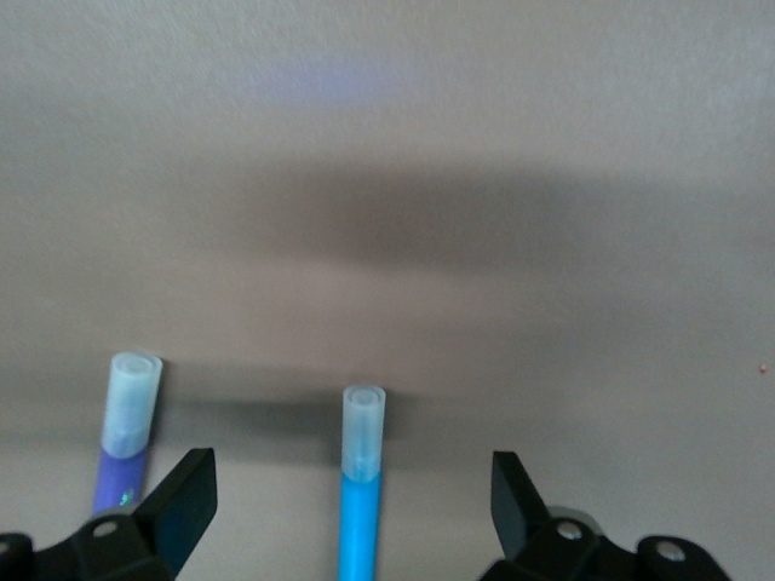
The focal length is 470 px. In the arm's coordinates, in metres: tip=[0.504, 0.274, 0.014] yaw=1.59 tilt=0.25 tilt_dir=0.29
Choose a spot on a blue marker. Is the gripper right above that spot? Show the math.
Blue marker: at (361, 492)
Spot straight below the gripper: (358, 440)
Gap right in the picture ≈ 0.000 m
Gap up in the picture ≈ -0.024 m
Picture right, in the arm's axes = (cos(yaw), sin(yaw)) = (cos(1.59), sin(1.59)) = (-0.019, 1.000)
Picture up, in the arm's axes = (-sin(yaw), cos(yaw)) = (-1.000, -0.019)
Move = gap right × picture right + gap up × picture up = 0.000 × (-0.019, 1.000) + (-0.024) × (-1.000, -0.019) = (0.024, 0.000) m
Target = tip + move = (0.504, 0.274) + (0.024, 0.000) = (0.528, 0.274) m
Distance to move = √(0.024² + 0.000²) = 0.024 m
Lined up (within 0.02 m)? 0.024 ≥ 0.02, so no
